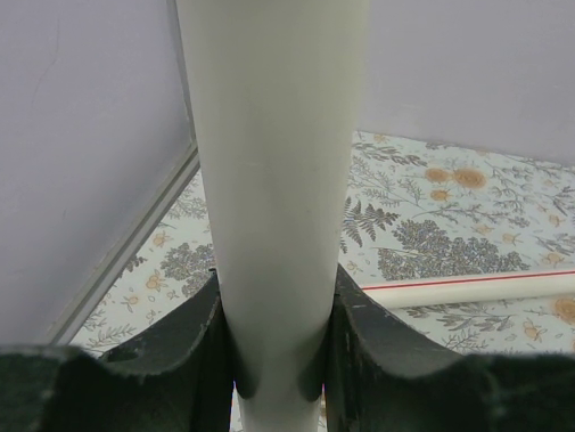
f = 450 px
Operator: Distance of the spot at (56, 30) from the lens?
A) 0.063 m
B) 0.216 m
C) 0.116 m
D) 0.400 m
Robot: D
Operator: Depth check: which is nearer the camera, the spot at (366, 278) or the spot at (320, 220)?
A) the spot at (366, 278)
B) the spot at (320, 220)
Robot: B
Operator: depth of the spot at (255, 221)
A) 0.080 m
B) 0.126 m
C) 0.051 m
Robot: A
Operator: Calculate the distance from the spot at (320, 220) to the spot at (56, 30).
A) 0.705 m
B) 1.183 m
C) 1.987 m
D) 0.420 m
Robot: D
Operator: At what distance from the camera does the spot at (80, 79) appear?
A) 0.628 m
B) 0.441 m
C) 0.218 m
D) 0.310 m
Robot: B
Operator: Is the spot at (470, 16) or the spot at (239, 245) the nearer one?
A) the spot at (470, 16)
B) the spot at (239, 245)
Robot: B
